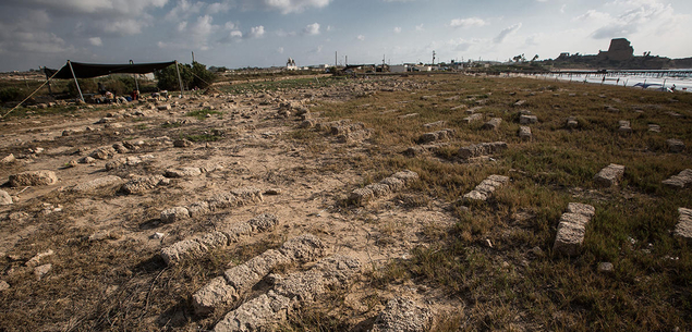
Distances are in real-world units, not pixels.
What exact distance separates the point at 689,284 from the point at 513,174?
3219 mm

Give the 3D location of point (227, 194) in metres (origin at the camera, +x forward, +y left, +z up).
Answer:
(5.17, 2.18, -0.52)

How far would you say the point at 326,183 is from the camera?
19.9 feet

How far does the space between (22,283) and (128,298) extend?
1397 millimetres

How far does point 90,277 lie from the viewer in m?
3.36

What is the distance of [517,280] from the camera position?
3.17 m

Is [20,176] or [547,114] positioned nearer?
[20,176]

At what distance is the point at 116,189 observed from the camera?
569cm

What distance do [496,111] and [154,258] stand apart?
13437 mm

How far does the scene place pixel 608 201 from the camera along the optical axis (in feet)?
15.8

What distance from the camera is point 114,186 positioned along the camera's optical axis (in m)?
5.84

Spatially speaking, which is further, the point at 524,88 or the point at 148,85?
the point at 148,85

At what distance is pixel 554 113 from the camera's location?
11.9m

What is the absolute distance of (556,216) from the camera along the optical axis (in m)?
4.25

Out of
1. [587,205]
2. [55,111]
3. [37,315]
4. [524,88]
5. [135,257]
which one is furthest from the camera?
[524,88]

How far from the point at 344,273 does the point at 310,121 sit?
29.0 ft

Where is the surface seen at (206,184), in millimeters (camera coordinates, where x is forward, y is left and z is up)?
(5969, 2955, -392)

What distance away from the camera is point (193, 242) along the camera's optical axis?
3.77 m

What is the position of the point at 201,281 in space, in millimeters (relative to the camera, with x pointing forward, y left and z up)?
(3311, 1703, -1357)

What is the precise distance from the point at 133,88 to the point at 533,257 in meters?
33.3

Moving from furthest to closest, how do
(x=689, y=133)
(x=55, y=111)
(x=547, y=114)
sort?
1. (x=55, y=111)
2. (x=547, y=114)
3. (x=689, y=133)

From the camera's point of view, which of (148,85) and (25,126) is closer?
(25,126)

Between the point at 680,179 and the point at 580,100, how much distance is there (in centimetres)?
1148
